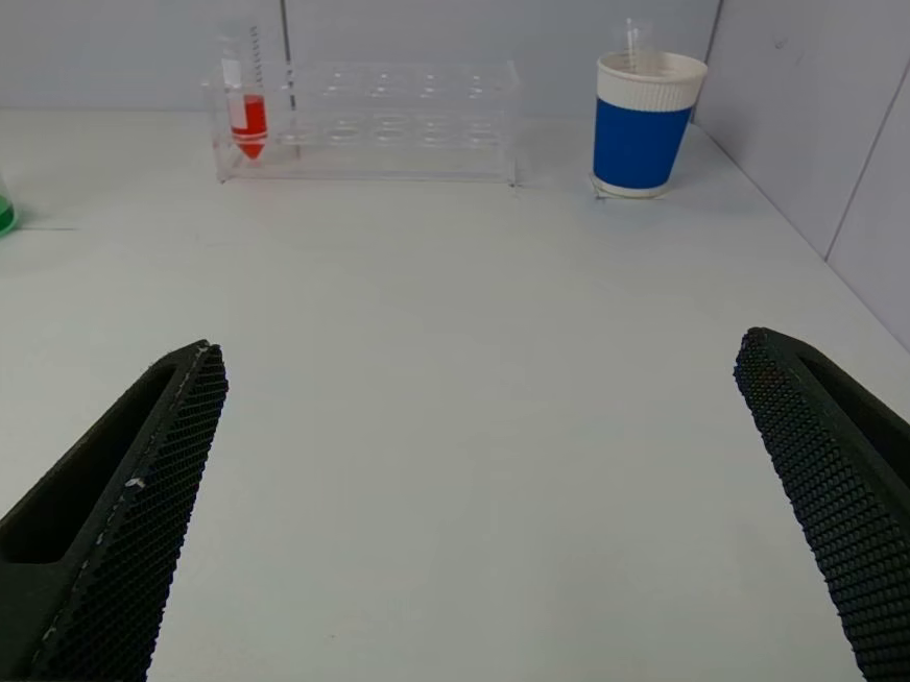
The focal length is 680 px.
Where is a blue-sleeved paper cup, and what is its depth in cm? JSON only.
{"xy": [644, 107], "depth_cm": 47.1}
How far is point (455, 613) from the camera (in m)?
0.24
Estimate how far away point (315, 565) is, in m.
0.26
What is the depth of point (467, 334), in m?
0.38
